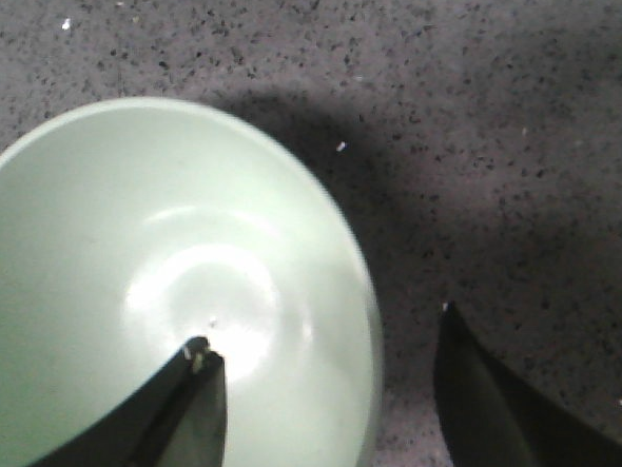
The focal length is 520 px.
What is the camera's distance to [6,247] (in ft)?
0.535

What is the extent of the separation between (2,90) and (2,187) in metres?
0.087

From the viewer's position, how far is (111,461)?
0.070 m

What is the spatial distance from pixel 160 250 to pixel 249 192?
49mm

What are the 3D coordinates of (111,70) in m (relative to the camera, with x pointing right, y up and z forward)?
(-0.078, 0.064, 0.204)

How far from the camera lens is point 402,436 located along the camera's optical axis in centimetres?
17.6

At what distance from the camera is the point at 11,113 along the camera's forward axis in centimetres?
21.3

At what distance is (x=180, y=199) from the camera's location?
0.178 m

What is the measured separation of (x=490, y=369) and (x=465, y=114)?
0.106 metres

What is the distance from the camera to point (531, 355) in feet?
0.550

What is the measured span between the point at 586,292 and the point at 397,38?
10.4 cm

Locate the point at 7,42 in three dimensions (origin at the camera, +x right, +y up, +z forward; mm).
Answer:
(-124, 78, 215)

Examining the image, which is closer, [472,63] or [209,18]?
[472,63]

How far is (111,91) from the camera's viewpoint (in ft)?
0.668

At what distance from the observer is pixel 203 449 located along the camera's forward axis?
9.3 centimetres

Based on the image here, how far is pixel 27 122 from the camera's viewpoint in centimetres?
21.1

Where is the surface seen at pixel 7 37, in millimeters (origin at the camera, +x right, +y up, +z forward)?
(-124, 80, 215)

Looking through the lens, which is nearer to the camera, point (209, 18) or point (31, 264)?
point (31, 264)

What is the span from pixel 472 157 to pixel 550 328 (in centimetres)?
6.0

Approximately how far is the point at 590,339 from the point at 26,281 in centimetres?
18.3
